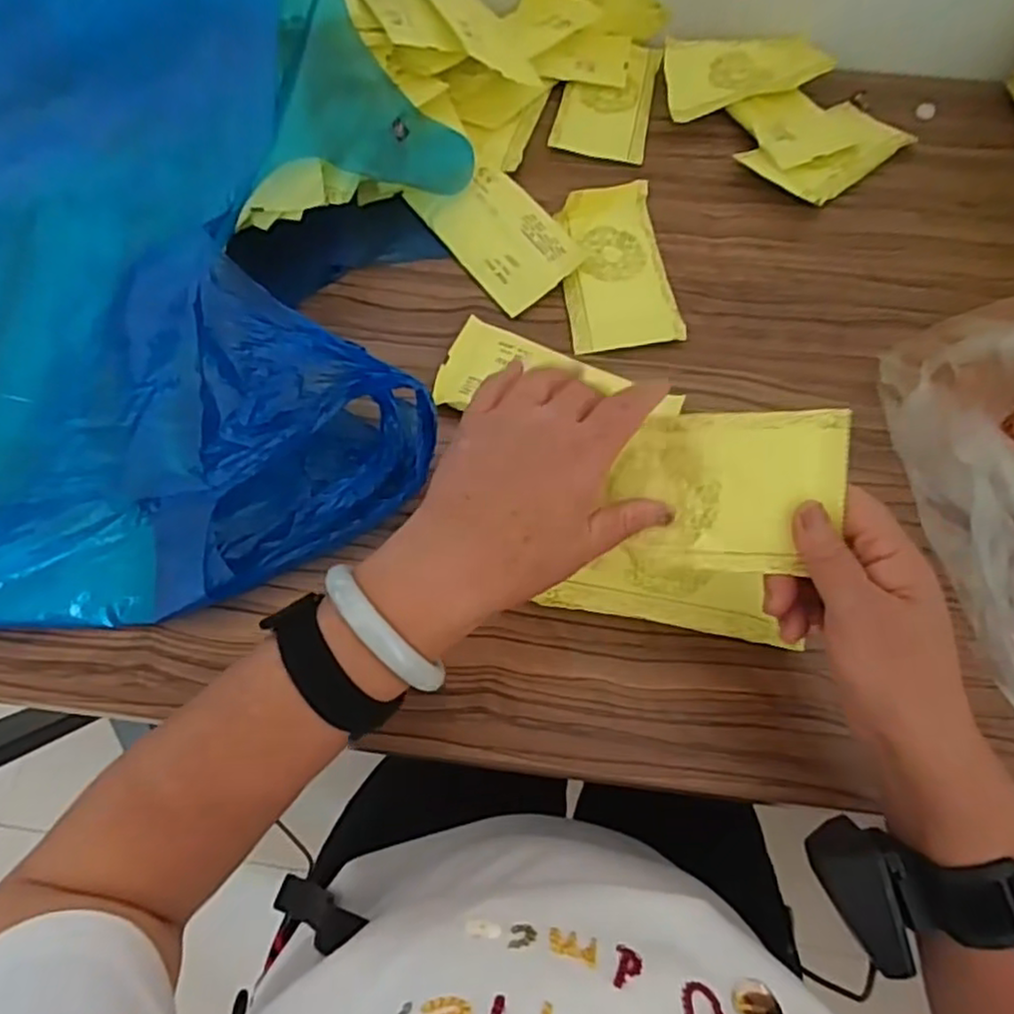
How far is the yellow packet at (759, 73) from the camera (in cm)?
65.0
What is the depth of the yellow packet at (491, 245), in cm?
57.7
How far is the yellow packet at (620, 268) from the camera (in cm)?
55.9
